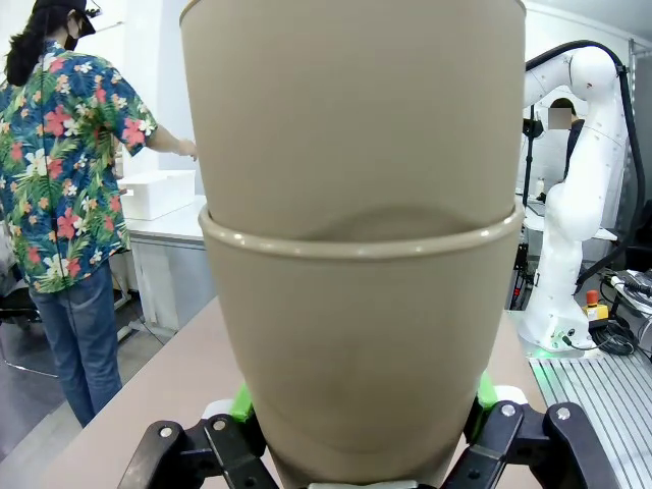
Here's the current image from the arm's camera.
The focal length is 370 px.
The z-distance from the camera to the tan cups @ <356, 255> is 6.2 cm.
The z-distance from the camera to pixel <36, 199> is 72.5 cm.
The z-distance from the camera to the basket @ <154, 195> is 132.6 cm.
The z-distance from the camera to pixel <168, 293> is 206.4 cm.
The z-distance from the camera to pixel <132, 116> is 82.0 cm.
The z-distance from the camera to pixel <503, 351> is 56.9 cm.
